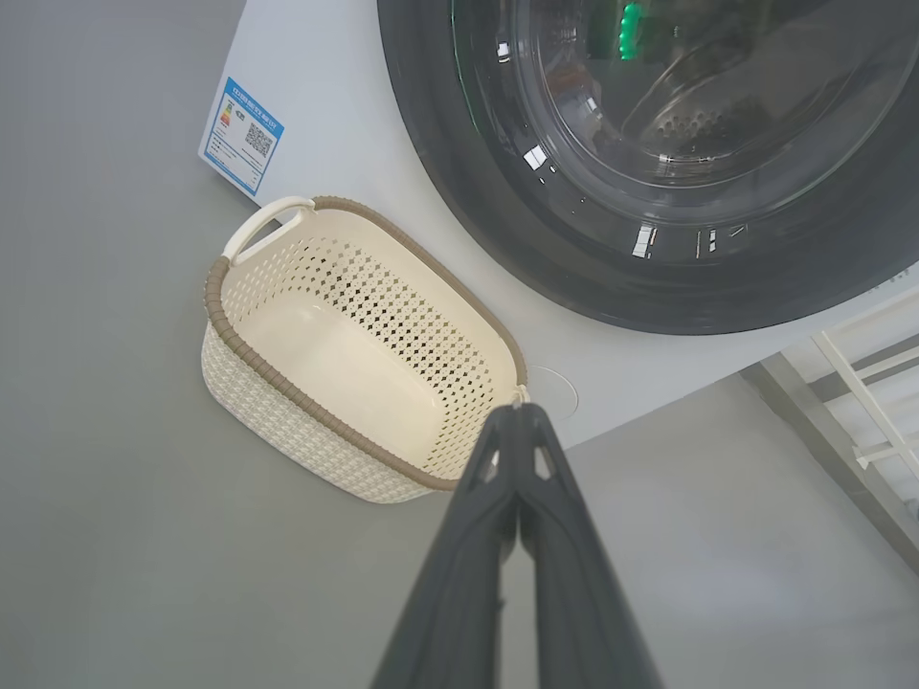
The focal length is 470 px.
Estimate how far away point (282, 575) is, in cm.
37.9
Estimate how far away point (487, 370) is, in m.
0.533
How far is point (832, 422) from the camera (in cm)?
160.2
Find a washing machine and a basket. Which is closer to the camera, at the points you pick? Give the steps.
Washing machine: pixel (685, 170), depth ≈ 40.9 cm
Basket: pixel (362, 360), depth ≈ 54.0 cm
Depths: 40.9 < 54.0
Closer to the camera: washing machine
